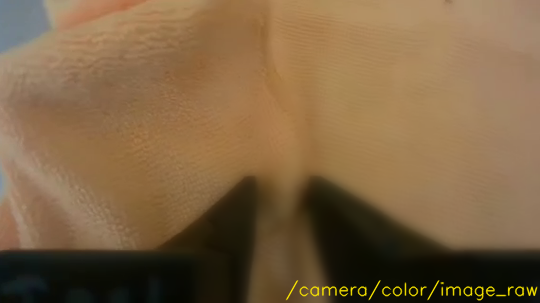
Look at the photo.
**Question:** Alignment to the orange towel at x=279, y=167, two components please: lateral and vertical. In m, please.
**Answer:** left: 0.002 m and up: 0.007 m

